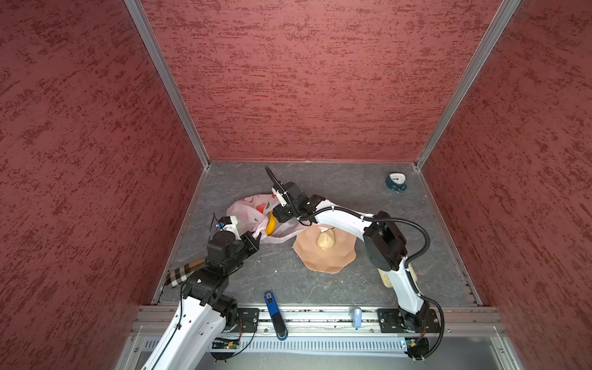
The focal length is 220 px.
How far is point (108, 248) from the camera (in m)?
0.646
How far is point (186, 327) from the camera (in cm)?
47.6
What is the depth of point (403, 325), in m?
0.735
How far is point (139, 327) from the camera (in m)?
0.742
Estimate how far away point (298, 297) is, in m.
0.808
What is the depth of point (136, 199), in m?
0.754
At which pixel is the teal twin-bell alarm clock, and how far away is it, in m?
(392, 179), 1.105 m
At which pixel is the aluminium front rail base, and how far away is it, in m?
(310, 332), 0.749 m
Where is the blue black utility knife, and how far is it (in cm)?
(281, 330), 69.1 cm
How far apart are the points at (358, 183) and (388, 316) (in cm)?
59.7
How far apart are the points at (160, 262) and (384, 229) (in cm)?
86.1
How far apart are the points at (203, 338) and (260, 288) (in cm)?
27.2
